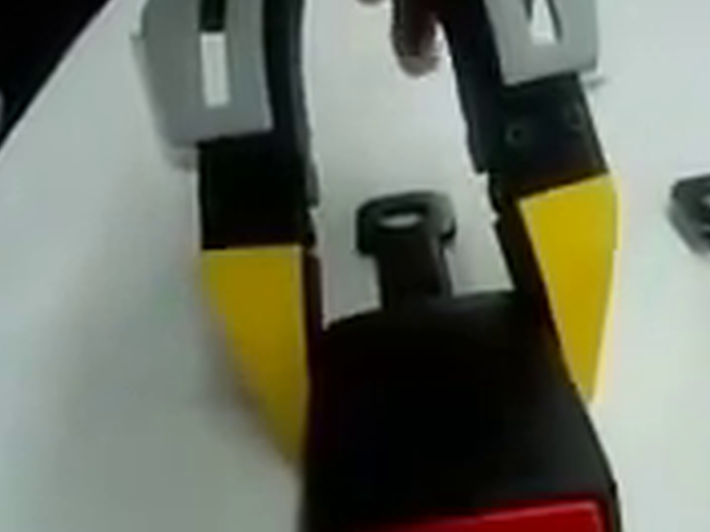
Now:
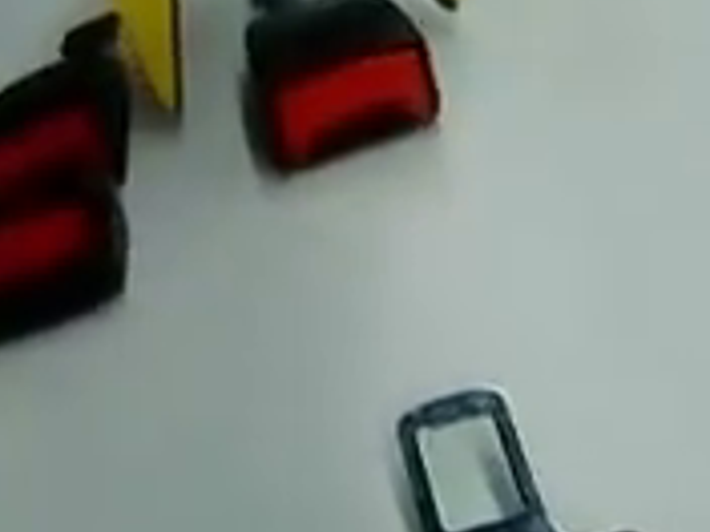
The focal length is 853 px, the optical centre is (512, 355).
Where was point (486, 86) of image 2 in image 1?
out of view
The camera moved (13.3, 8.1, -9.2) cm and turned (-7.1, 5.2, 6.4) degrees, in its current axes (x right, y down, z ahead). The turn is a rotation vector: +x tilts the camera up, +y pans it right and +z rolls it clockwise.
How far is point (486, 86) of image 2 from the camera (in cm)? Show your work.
Same point in image 1: out of view, so can't triangulate
Estimated depth ≈ 25.3 cm
